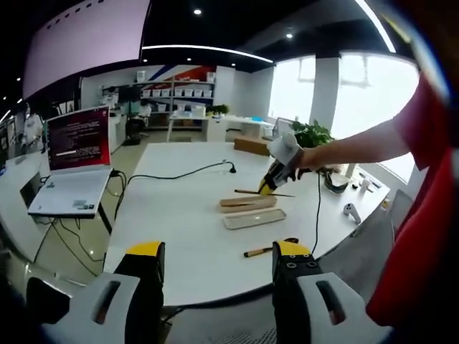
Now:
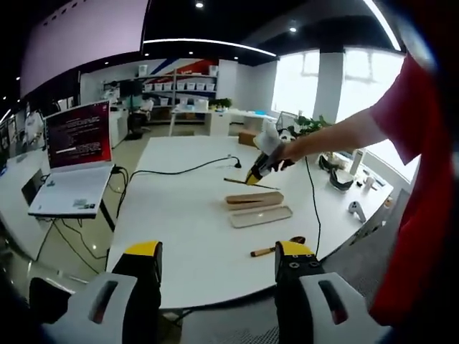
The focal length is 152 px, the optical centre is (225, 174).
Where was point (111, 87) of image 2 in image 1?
[109, 92]
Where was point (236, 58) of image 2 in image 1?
[233, 65]
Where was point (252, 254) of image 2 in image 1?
[245, 254]
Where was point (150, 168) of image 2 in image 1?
[147, 173]
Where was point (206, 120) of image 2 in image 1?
[203, 126]
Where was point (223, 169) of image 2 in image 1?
[218, 174]
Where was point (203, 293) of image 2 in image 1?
[197, 291]
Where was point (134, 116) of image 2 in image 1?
[132, 122]
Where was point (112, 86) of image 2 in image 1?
[110, 91]
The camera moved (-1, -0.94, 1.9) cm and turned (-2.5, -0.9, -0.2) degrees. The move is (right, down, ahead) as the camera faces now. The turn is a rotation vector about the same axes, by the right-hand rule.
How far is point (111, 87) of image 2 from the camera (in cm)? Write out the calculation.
Same point in image 1: (109, 92)
Lens distortion: too large to triangulate
Depth by eye ≈ 319.8 cm
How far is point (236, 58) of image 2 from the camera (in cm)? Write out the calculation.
Same point in image 1: (233, 65)
Lens distortion: too large to triangulate
Depth by eye ≈ 468.6 cm
